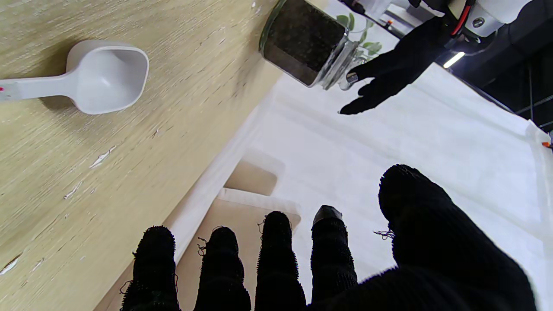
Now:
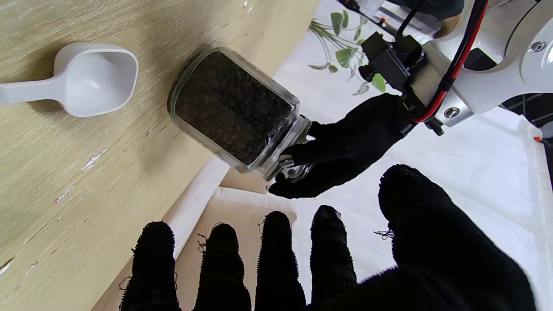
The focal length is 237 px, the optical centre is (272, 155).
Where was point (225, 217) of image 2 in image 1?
[228, 217]
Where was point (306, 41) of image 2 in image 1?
hidden
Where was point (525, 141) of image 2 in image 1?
[533, 147]
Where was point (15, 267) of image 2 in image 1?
[22, 263]
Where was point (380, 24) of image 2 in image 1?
[386, 27]
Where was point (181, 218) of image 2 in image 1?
[184, 220]
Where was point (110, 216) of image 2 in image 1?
[116, 214]
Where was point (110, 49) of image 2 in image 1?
[122, 47]
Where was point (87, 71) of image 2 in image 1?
[98, 68]
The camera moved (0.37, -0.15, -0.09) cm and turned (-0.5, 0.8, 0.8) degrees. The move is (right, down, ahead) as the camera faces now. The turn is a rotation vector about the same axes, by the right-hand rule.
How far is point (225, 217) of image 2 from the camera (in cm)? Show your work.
Same point in image 1: (228, 217)
Lens distortion: small
Corrected for the turn = (228, 217) rotated by (0.5, -0.8, -0.8) degrees = (226, 216)
Disparity in x = 226 - 225 = 1 px, too small to triangulate
Depth by eye ≈ 57.2 cm
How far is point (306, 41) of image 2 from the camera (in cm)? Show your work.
Same point in image 1: hidden, so can't triangulate
Depth by eye ≈ 96.1 cm
